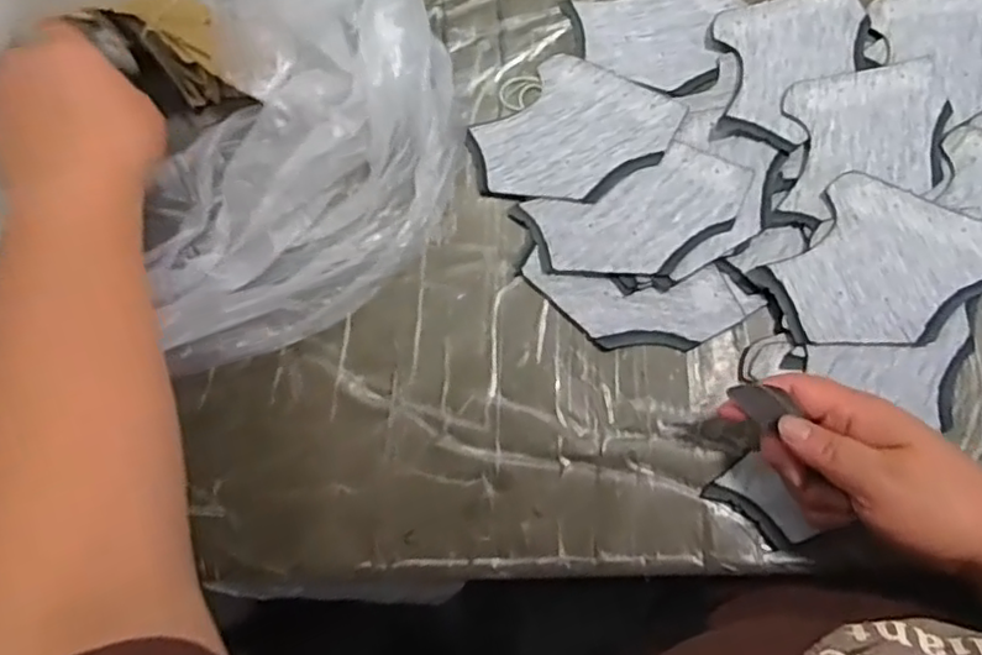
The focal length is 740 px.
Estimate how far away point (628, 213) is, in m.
0.466
